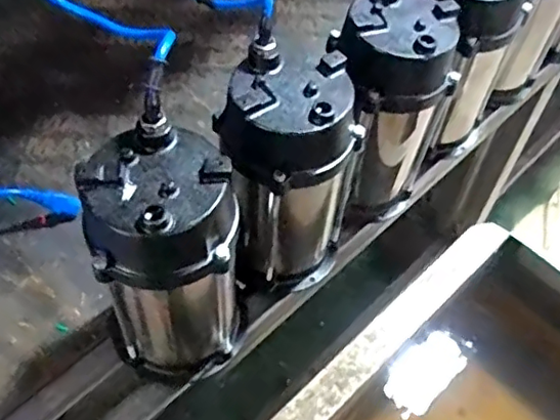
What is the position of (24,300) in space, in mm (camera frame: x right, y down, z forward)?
(-284, 101, 672)

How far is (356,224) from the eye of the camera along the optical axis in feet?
2.378

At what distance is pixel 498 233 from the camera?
0.733 metres

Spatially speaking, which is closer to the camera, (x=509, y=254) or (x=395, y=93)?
(x=395, y=93)

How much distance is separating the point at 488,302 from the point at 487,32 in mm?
386

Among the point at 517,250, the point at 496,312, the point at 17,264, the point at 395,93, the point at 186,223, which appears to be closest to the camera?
the point at 186,223

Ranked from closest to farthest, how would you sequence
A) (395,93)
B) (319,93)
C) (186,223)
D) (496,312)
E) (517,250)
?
(186,223) < (319,93) < (395,93) < (517,250) < (496,312)

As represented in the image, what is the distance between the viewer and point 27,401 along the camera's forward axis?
2.003 feet

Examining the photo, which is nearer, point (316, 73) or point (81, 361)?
point (316, 73)

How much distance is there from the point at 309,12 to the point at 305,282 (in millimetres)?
518

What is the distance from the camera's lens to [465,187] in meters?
1.311

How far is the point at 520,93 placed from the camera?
34.28 inches

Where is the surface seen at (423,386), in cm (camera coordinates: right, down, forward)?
(19.7, 24.3, 81.9)

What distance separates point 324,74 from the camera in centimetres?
53.1

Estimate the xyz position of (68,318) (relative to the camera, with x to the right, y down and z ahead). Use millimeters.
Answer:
(-231, 118, 659)

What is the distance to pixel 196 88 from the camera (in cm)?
88.9

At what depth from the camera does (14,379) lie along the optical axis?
623 mm

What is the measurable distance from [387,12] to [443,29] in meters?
0.057

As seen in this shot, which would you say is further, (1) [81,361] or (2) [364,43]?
(1) [81,361]

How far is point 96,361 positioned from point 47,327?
7.8 cm

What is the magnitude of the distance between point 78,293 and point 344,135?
35.1 cm

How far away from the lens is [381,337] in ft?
2.171

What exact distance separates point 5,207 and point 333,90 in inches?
18.45
